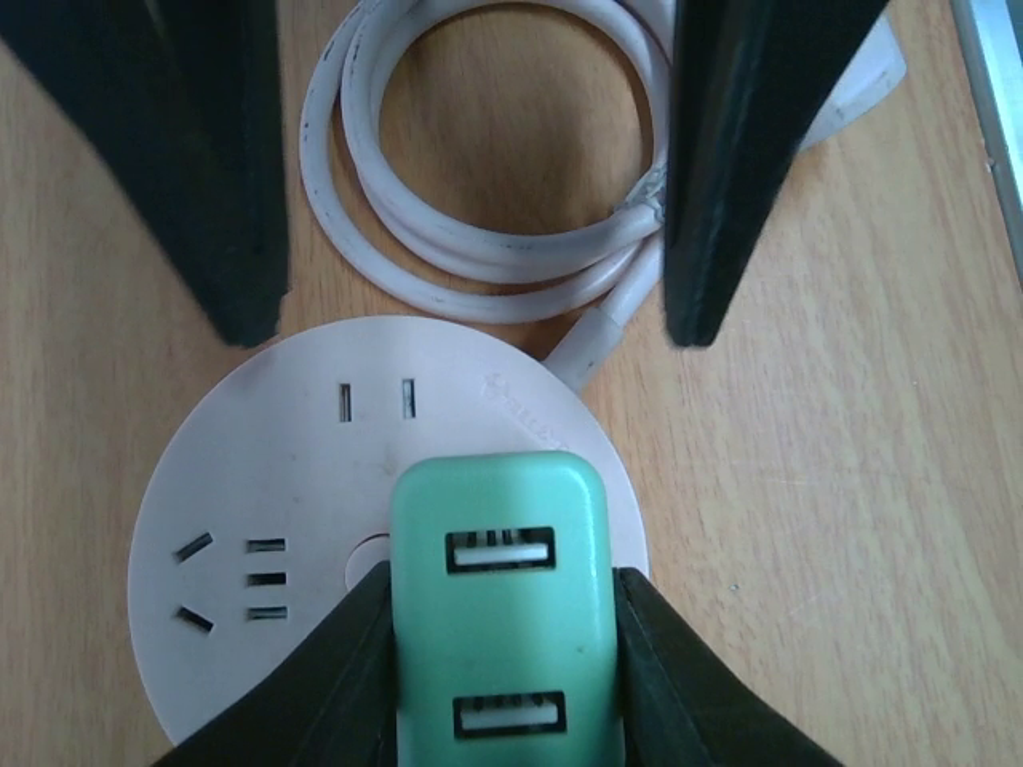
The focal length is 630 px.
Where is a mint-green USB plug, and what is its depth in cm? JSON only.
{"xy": [499, 512], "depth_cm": 7.3}
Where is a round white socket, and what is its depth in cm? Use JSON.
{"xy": [272, 480], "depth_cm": 11.8}
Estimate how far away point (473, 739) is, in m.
0.069
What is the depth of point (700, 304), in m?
0.087
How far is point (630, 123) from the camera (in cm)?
16.1
